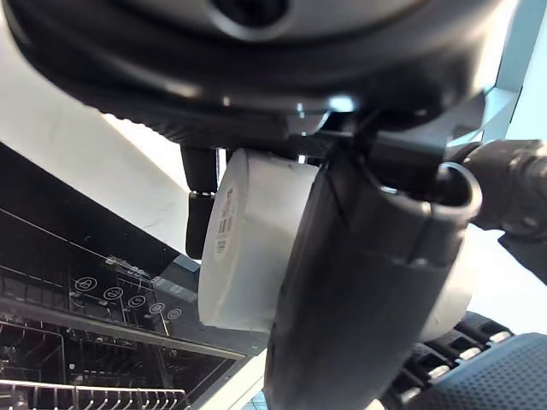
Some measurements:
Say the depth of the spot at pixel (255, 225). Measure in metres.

Around 0.074 metres

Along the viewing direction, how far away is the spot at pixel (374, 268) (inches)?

Around 1.9 inches

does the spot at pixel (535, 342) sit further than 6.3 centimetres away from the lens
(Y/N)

Y

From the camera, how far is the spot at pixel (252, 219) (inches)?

Around 2.9 inches

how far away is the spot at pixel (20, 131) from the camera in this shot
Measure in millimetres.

Around 127 millimetres

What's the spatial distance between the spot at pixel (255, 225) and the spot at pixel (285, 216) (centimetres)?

Around 0.9 centimetres

